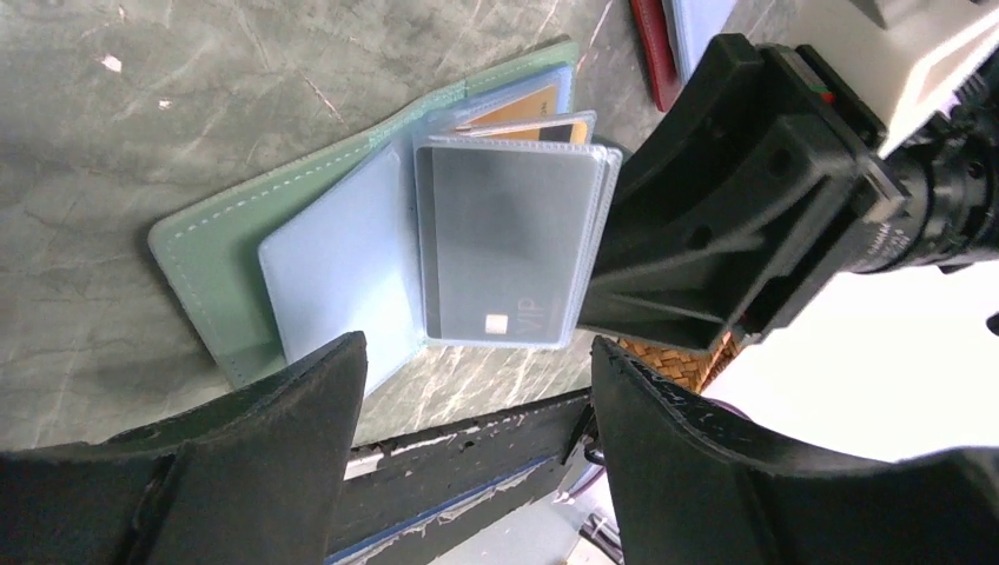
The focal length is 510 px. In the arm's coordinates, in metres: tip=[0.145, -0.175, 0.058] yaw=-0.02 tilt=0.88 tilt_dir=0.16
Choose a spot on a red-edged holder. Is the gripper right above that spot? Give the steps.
Red-edged holder: at (654, 47)
Spot straight below the gripper: (378, 278)
Offset right in the picture ≈ 0.166 m
Offset up in the picture ≈ 0.035 m
Picture right, in the arm's axes = (cos(yaw), sin(yaw)) = (cos(-0.02), sin(-0.02)) = (1.000, -0.020)
Picture up, in the arm's axes = (-sin(yaw), cos(yaw)) = (0.020, 1.000)
Move = offset right * picture right + offset up * picture up = 0.166 * (1.000, -0.020) + 0.035 * (0.020, 1.000) = (0.167, 0.032) m
Goal = tip + move = (0.145, -0.175) + (0.167, 0.032) = (0.312, -0.143) m
Length of the move = sqrt(0.167^2 + 0.032^2) = 0.170 m
Lined up (within 0.02 m)? 0.170 >= 0.02, so no
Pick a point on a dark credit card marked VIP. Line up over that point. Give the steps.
Dark credit card marked VIP: at (507, 247)
Spot straight below the gripper: (378, 278)
Offset right in the picture ≈ 0.034 m
Offset up in the picture ≈ 0.007 m
Picture right, in the arm's axes = (cos(yaw), sin(yaw)) = (cos(-0.02), sin(-0.02)) = (1.000, -0.020)
Picture up, in the arm's axes = (-sin(yaw), cos(yaw)) = (0.020, 1.000)
Move = offset right * picture right + offset up * picture up = 0.034 * (1.000, -0.020) + 0.007 * (0.020, 1.000) = (0.034, 0.006) m
Goal = tip + move = (0.145, -0.175) + (0.034, 0.006) = (0.179, -0.169) m
Length of the move = sqrt(0.034^2 + 0.006^2) = 0.035 m
Lined up already (within 0.02 m)? 0.035 >= 0.02, so no
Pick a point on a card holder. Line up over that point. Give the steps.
Card holder: at (212, 271)
Spot straight below the gripper: (378, 278)
Offset right in the picture ≈ -0.044 m
Offset up in the picture ≈ 0.027 m
Picture right, in the arm's axes = (cos(yaw), sin(yaw)) = (cos(-0.02), sin(-0.02)) = (1.000, -0.020)
Picture up, in the arm's axes = (-sin(yaw), cos(yaw)) = (0.020, 1.000)
Move = offset right * picture right + offset up * picture up = -0.044 * (1.000, -0.020) + 0.027 * (0.020, 1.000) = (-0.043, 0.028) m
Goal = tip + move = (0.145, -0.175) + (-0.043, 0.028) = (0.102, -0.147) m
Length of the move = sqrt((-0.043)^2 + 0.028^2) = 0.051 m
Lined up already (within 0.02 m)? 0.051 >= 0.02, so no
